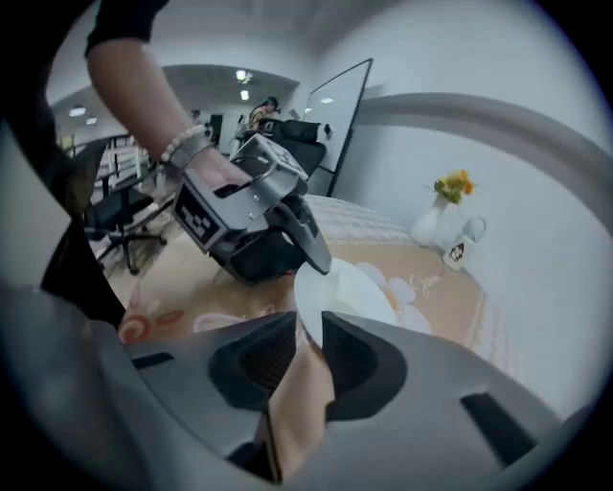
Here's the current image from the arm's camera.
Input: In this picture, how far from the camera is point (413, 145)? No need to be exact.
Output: The camera is separated from point (413, 145) by 63cm.
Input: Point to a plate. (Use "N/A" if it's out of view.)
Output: (351, 292)
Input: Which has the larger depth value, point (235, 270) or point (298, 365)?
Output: Out of point (235, 270) and point (298, 365), the one further from the camera is point (235, 270).
